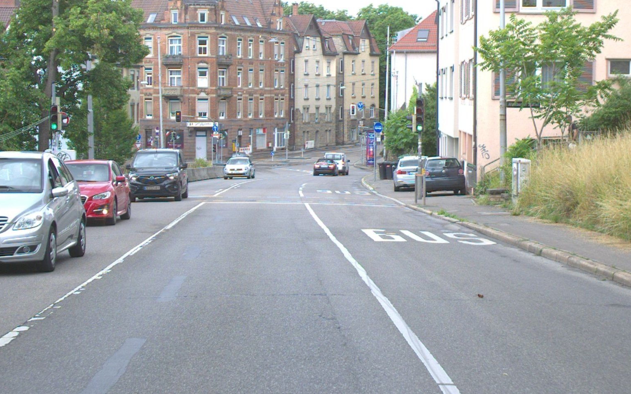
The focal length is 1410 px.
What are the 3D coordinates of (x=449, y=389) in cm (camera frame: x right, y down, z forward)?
(88, 125, 927)

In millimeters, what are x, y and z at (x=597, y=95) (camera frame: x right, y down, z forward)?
(8121, -2900, 40548)

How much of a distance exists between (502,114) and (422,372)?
39.1 meters

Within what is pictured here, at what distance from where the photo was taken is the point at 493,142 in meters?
48.5

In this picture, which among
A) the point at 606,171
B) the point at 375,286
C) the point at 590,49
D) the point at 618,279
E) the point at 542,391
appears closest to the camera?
the point at 542,391

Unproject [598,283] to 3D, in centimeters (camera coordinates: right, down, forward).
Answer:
(355, 109, 1771)

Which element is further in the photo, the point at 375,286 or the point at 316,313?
the point at 375,286

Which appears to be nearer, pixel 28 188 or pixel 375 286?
pixel 375 286

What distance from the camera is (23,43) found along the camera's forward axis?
61747 millimetres

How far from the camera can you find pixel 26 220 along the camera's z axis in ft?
60.1

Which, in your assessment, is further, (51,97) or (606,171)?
(51,97)

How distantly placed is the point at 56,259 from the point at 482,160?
35.9 meters

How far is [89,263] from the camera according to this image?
1993cm

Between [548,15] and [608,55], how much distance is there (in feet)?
8.08

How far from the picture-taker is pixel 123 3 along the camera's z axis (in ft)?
204

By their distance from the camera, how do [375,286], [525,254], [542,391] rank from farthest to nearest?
1. [525,254]
2. [375,286]
3. [542,391]

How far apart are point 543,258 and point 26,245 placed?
27.3 feet

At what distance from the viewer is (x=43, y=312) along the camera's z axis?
45.0 ft

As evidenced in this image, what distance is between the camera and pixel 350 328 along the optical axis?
12367 millimetres

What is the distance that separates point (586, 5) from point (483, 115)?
606 centimetres

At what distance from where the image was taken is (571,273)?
19344mm

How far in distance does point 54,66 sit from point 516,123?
1069 inches

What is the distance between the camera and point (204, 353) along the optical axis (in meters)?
10.9
